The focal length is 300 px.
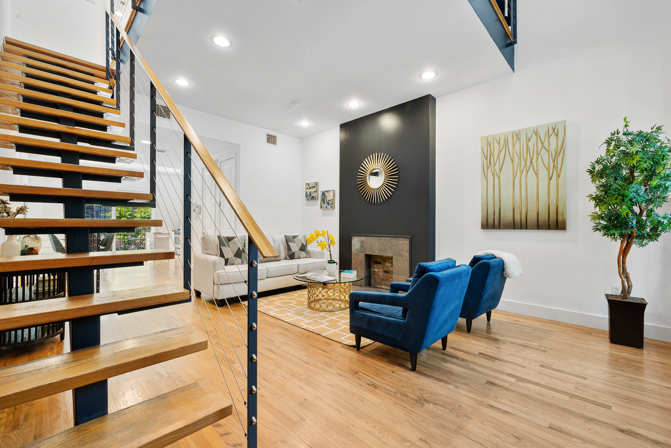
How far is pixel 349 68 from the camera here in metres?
3.68

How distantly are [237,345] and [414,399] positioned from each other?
64.9 inches

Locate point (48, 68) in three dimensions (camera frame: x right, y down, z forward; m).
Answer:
(-2.99, -1.63, 3.12)

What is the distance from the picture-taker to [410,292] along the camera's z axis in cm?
223

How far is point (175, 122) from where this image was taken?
5316mm

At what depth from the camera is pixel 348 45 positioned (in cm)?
323

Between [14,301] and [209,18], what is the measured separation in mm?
2974

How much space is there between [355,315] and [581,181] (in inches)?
114

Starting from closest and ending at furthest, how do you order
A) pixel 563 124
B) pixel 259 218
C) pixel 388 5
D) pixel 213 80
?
pixel 388 5
pixel 563 124
pixel 213 80
pixel 259 218

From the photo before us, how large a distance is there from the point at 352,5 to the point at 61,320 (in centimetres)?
302

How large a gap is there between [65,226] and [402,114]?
14.1ft

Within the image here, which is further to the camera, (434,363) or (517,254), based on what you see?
(517,254)

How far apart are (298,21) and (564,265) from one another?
12.6 feet

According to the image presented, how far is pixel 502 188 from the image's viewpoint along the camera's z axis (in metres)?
3.79

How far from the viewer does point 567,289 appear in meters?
3.37

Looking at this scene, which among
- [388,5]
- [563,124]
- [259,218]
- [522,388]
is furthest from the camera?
[259,218]

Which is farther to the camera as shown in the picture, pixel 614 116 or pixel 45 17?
pixel 45 17

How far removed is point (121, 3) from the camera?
3719mm

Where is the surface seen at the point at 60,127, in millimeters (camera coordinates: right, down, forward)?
(-2041, -712, 2219)

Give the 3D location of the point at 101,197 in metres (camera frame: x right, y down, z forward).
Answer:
(-1.41, -0.16, 1.80)

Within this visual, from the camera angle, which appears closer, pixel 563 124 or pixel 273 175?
pixel 563 124

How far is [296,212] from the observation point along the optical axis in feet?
21.1

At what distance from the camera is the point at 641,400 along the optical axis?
1.89 metres
